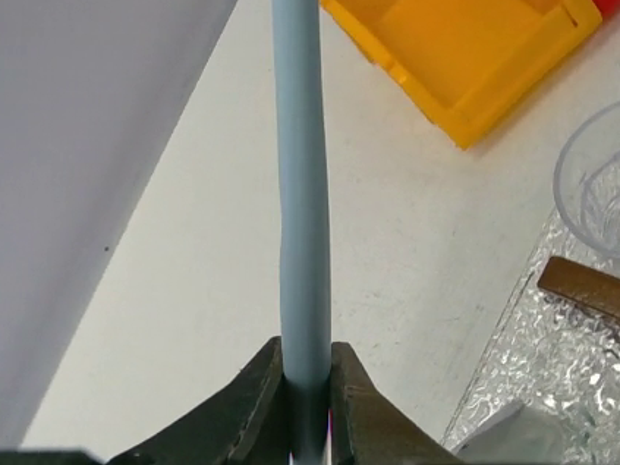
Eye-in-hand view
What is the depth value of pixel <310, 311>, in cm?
10.6 centimeters.

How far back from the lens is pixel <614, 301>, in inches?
About 10.4 inches.

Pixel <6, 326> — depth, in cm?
60.3 centimeters.

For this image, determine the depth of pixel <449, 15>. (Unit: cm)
That's 46.9 centimeters.

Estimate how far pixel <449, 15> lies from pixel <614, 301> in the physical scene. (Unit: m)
They're about 0.290 meters apart.

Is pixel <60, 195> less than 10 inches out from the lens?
No.

